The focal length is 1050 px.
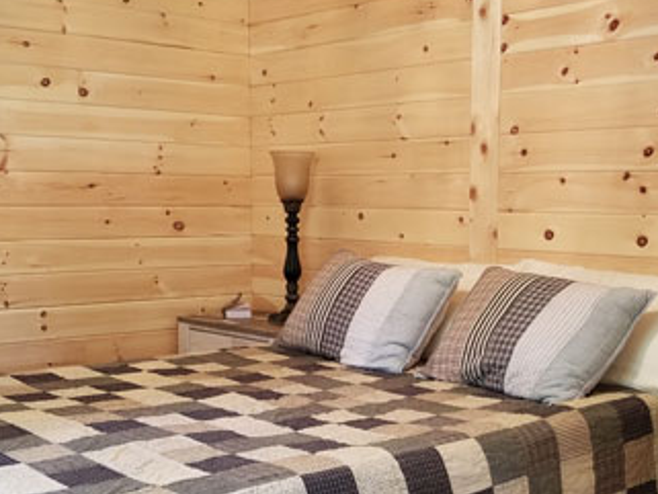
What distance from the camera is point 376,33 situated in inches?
147

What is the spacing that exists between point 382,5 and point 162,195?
1.10m

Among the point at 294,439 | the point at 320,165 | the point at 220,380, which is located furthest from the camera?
the point at 320,165

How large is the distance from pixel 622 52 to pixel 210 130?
178 cm

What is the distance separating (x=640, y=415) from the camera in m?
2.45

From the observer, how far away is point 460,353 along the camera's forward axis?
269cm

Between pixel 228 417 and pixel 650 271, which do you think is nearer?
pixel 228 417

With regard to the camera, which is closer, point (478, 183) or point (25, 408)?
point (25, 408)

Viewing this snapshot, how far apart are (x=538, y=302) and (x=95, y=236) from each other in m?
1.88

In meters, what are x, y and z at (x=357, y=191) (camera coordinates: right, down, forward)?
(0.11, -0.20, 3.82)

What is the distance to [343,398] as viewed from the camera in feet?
8.42

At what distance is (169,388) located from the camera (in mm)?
2727

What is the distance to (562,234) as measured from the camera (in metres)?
3.12

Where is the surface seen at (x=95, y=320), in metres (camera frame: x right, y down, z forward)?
(-0.85, 0.27, 3.90)

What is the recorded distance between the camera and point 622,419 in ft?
7.89

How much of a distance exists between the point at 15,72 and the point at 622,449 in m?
2.43

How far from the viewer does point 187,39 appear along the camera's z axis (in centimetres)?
412

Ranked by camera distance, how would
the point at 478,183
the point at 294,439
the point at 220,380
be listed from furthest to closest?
the point at 478,183 > the point at 220,380 > the point at 294,439

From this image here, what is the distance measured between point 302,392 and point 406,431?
1.67 feet

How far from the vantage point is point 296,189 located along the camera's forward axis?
370 cm

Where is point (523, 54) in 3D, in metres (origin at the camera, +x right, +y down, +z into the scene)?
(0.60, -0.59, 3.23)

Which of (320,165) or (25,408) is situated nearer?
(25,408)

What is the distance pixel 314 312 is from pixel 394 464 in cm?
118
